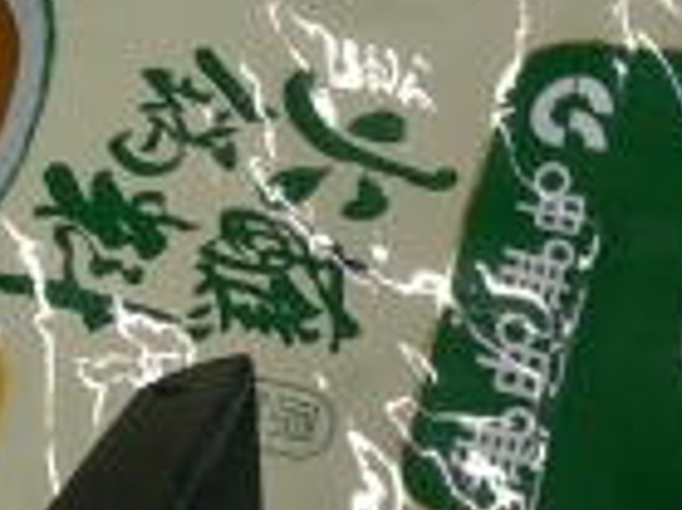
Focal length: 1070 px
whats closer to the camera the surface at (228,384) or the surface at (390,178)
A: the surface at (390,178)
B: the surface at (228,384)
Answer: B
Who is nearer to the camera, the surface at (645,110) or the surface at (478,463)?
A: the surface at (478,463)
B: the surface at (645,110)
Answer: A
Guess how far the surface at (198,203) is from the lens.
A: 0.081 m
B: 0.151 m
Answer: B
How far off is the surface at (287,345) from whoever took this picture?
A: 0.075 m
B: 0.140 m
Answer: B
